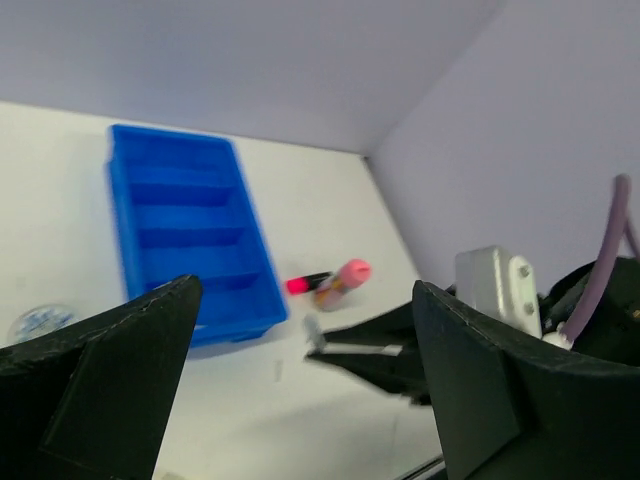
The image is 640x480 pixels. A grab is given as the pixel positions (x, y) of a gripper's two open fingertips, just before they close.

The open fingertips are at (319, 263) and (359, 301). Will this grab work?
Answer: No

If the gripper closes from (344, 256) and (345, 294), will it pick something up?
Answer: Yes

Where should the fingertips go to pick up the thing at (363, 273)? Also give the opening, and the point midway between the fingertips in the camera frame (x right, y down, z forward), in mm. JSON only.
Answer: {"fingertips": [[338, 261], [363, 291]], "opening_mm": 63, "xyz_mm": [51, 54, 646]}

